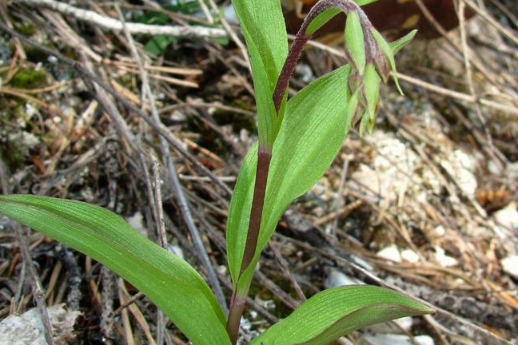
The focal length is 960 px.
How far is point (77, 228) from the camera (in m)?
0.218
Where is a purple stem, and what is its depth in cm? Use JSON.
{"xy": [267, 152], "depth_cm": 22.6}
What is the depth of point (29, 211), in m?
0.222
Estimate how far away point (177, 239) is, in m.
0.317
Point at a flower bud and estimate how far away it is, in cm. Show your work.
Pixel: (368, 65)
Endpoints: (361, 9), (369, 131)
Size in the image = √((369 - 361)² + (131 - 9)²) = 122 px
Actual size ≈ 2.6 cm
Depth = focal length × actual size / size in the image = 960 × 2.6 / 122 = 20.5 cm
